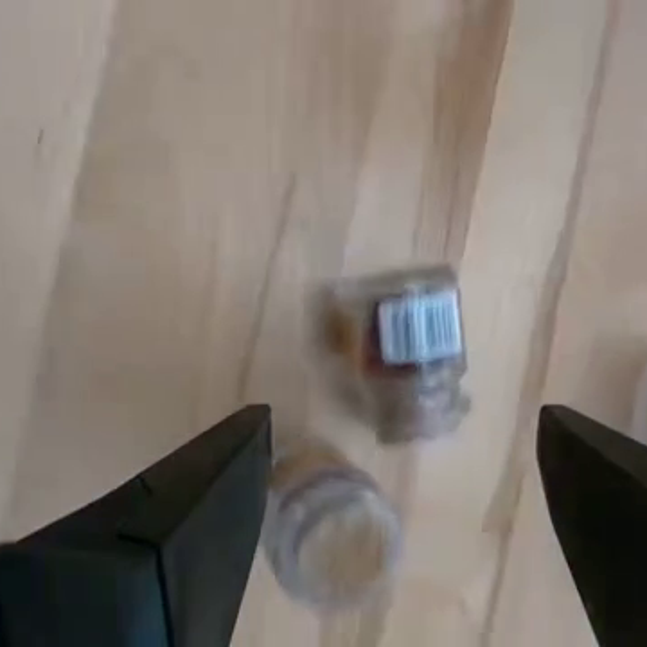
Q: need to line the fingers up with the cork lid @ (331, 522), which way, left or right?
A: Going by the photo, left.
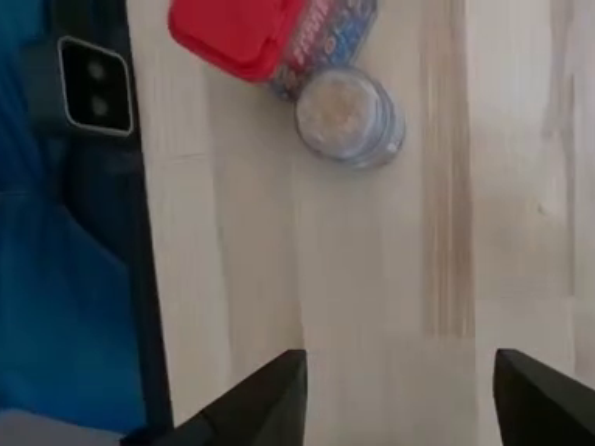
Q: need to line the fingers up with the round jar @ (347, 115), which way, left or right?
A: Going by the photo, left.
